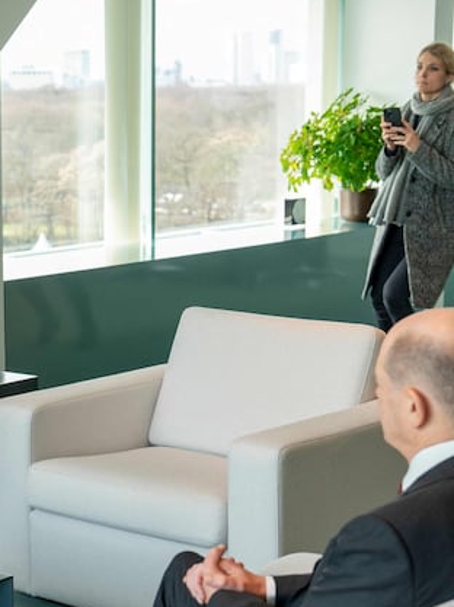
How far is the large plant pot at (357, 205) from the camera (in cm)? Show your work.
Opposite edges: (339, 195), (376, 195)
True span ≈ 23.3 cm
Span in pixels = 376 − 339 = 37 px
Focal length ≈ 1470 px
Depth = focal length × true span / span in pixels = 1470 × 23.3 / 37 = 925.7 cm
